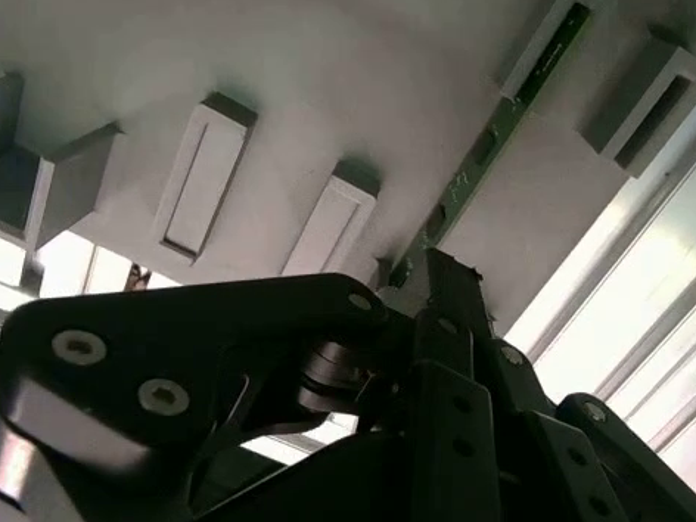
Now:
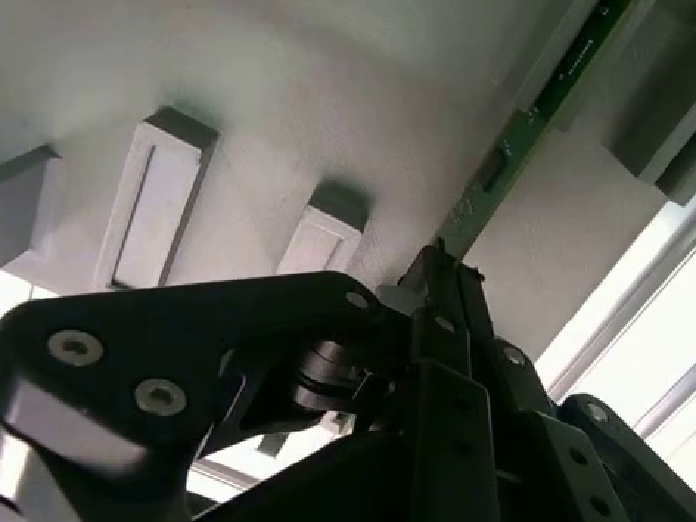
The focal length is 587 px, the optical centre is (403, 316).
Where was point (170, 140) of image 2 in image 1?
[221, 119]
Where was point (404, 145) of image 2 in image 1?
[412, 126]
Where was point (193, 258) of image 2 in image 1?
[233, 220]
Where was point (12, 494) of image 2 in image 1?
on the gripper
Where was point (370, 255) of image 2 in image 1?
[382, 220]
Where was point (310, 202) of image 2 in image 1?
[333, 173]
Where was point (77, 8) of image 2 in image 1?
[148, 10]
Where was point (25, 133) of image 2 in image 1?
[95, 113]
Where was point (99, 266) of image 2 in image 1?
[155, 224]
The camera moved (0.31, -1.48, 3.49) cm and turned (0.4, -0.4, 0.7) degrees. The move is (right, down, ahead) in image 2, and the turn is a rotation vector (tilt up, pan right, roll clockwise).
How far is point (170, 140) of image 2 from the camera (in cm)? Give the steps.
Same point in image 1: (221, 119)
Lens distortion: small
Corrected for the turn = (221, 119) rotated by (-0.4, 0.4, -0.7) degrees = (224, 126)
Parallax in x = 224 - 170 = 54 px
Pixels from centre = 224 - 403 = -179 px
Depth = (focal length * move right - pixels from centre * move ahead) / parallax = (587 * 0.31 - (-179) * 3.49) / 54 = (181.97 - (-624.71)) / 54 = 806.68 / 54 = 14.9 cm
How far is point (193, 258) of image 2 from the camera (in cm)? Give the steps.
Same point in image 1: (233, 220)
Lens distortion: small
Corrected for the turn = (233, 220) rotated by (-0.4, 0.4, -0.7) degrees = (236, 226)
Parallax in x = 236 - 193 = 43 px
Pixels from centre = 236 - 403 = -167 px
Depth = (focal length * move right - pixels from centre * move ahead) / parallax = (587 * 0.31 - (-167) * 3.49) / 43 = (181.97 - (-582.83)) / 43 = 764.8 / 43 = 17.8 cm
